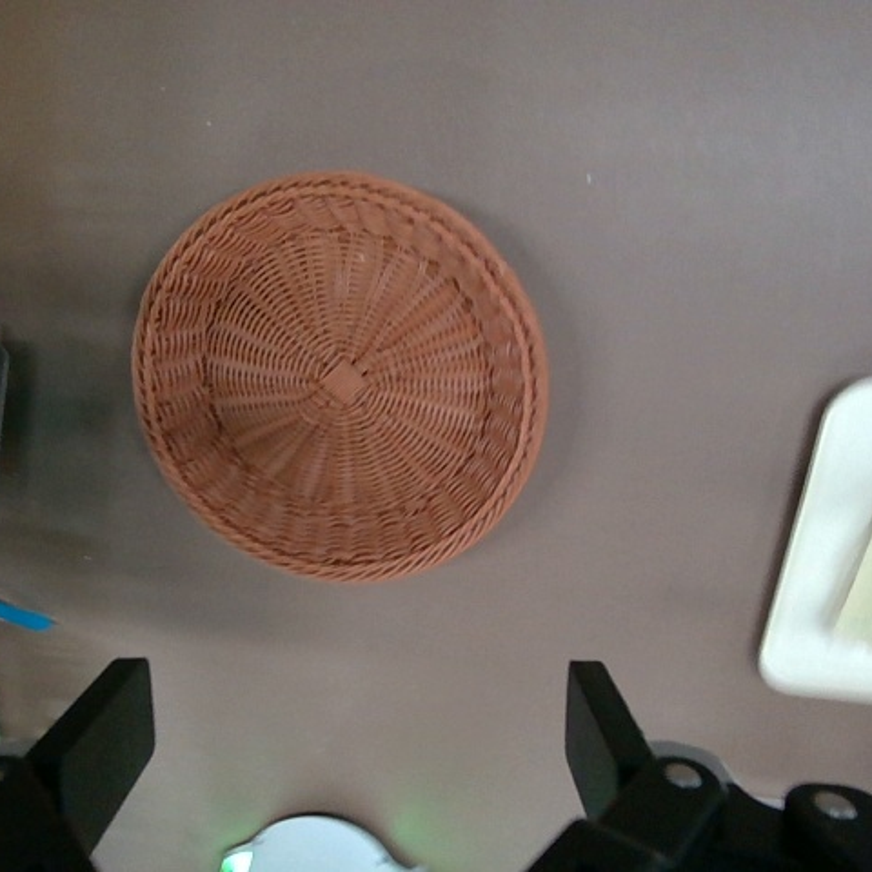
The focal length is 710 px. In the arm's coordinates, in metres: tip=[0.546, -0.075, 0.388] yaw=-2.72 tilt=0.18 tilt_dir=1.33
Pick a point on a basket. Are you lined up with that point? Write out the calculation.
Basket: pixel (340, 375)
Going straight down, the gripper lands at: (453, 363)
Offset right in the image ~ -0.084 m
Offset up in the image ~ -0.008 m
Image right, in the arm's axes = (cos(yaw), sin(yaw)) = (cos(-2.72), sin(-2.72)) = (-0.912, -0.409)
Image up, in the arm's axes = (-sin(yaw), cos(yaw)) = (0.409, -0.912)
Move = offset right * image right + offset up * image up = -0.084 * (-0.912, -0.409) + (-0.008) * (0.409, -0.912) = (0.073, 0.042) m
Target = tip + move = (0.546, -0.075) + (0.073, 0.042) = (0.619, -0.033) m
Length of the move = sqrt(0.073**2 + 0.042**2) = 0.084 m
Lined up (within 0.02 m)? 0.084 >= 0.02, so no
